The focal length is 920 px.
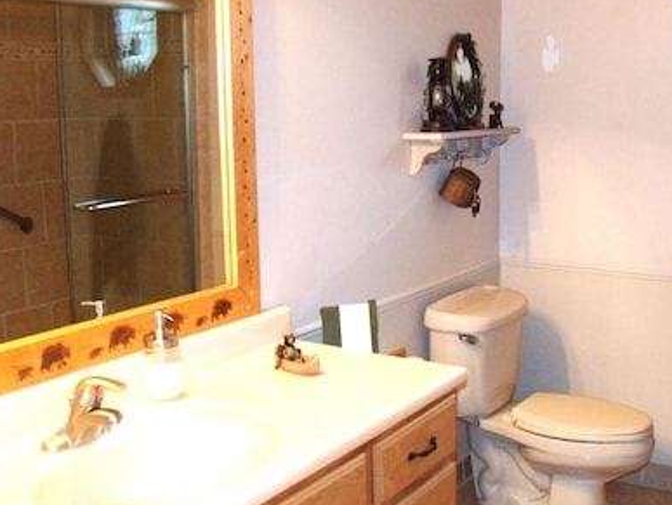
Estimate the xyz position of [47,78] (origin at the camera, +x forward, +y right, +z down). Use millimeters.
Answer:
(1853, -558, -338)

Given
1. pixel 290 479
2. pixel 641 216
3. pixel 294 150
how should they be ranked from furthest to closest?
pixel 641 216 → pixel 294 150 → pixel 290 479

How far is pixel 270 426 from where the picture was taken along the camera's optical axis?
1.84 metres

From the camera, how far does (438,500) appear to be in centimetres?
216

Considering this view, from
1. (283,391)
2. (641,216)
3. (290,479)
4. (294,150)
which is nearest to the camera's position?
(290,479)

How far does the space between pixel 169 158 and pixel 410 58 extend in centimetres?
106

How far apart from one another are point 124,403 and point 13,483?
36 centimetres

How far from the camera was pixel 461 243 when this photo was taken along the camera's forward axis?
334 centimetres

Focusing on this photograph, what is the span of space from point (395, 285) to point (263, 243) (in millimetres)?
707

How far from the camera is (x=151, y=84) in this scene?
211 cm

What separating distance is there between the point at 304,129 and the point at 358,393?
82 cm

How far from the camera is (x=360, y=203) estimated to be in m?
2.76

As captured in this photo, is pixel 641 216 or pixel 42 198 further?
pixel 641 216

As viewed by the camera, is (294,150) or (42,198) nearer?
(42,198)

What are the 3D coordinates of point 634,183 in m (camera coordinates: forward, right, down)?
(3.29, 1.09, -0.25)

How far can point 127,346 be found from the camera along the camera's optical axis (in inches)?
79.4

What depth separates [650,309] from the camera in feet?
10.9

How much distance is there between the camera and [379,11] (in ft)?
9.03

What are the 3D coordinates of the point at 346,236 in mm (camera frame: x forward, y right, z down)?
(2722, 32, -46)

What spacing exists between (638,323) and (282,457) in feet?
6.85

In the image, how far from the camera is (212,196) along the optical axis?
2.25 m

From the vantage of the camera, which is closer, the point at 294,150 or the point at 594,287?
the point at 294,150

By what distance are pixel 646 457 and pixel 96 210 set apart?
193 centimetres
